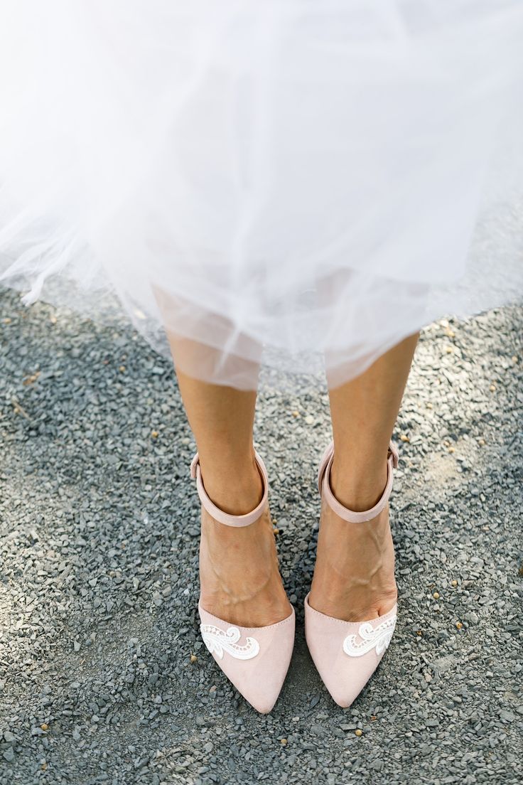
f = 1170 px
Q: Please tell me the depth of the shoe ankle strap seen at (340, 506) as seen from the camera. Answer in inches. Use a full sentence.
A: Relative to the camera, the shoe ankle strap seen at (340, 506) sits at a depth of 39.3 inches.
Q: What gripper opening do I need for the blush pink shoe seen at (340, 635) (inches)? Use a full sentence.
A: From the image, the width of the blush pink shoe seen at (340, 635) is estimated at 3.1 inches.
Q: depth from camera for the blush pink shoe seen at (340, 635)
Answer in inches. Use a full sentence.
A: The estimated depth of the blush pink shoe seen at (340, 635) from the camera is 40.5 inches.
